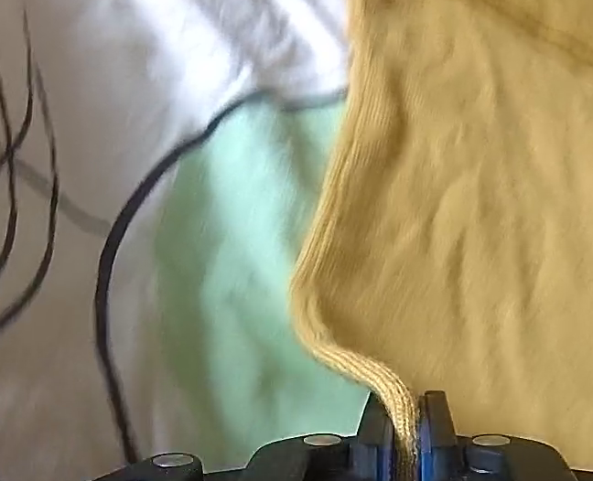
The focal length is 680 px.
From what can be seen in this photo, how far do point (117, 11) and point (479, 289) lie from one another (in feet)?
0.543

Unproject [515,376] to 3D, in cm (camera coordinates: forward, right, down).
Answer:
(22.6, 7.6, 4.8)

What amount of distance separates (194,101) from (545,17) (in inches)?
9.87

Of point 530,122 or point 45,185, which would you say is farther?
point 530,122

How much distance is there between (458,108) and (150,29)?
137mm

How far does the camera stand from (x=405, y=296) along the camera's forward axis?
223 millimetres

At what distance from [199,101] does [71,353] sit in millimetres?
103

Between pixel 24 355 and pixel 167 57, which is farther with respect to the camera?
pixel 167 57

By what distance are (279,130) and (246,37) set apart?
1.89 inches

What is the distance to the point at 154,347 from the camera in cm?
17.3

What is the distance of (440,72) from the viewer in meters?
0.300

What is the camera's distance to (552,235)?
0.279 m

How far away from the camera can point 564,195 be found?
0.299 metres

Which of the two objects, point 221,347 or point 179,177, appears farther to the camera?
point 179,177

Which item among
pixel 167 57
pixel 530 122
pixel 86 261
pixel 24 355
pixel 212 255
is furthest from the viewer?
pixel 530 122

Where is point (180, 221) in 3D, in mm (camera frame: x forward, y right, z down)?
(203, -35, -6)

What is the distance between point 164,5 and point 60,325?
132 millimetres

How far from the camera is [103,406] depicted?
0.512 feet

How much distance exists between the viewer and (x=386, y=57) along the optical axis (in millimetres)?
285

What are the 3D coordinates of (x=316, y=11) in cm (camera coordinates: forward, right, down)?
(28.6, 0.6, -9.9)

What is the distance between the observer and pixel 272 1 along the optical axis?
11.05 inches

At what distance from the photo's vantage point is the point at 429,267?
0.235 meters

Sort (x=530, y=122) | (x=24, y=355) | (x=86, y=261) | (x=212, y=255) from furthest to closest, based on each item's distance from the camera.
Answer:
(x=530, y=122) → (x=212, y=255) → (x=86, y=261) → (x=24, y=355)
